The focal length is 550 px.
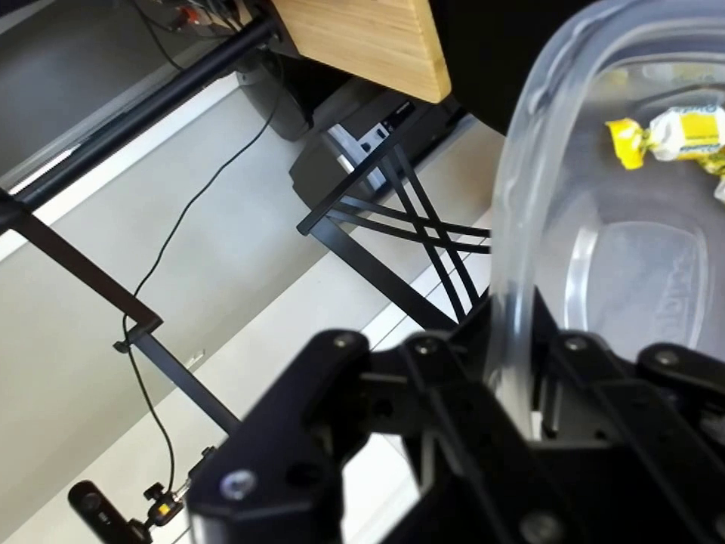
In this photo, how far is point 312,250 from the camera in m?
1.89

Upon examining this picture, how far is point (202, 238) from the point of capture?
1821 mm

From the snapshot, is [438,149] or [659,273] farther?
[438,149]

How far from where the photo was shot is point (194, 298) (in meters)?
1.83

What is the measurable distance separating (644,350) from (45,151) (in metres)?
2.33

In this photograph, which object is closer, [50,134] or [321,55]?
[321,55]

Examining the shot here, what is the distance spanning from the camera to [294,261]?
1.88 m

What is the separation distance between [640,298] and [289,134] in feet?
5.42

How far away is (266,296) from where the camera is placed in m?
1.87

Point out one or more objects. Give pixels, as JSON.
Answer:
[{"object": "clear container", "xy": [633, 280]}]

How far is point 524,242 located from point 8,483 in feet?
6.89

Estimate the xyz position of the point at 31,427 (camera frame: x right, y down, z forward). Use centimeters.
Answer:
(-100.8, 47.6, 179.2)

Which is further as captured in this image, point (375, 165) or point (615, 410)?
point (375, 165)

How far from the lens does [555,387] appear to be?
124 mm

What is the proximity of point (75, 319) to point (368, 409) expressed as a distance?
1900 millimetres

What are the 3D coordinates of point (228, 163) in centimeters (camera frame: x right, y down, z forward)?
(-42.4, -34.6, 181.5)

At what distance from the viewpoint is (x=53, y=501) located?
184.1cm

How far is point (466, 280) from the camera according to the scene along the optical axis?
3.757 ft
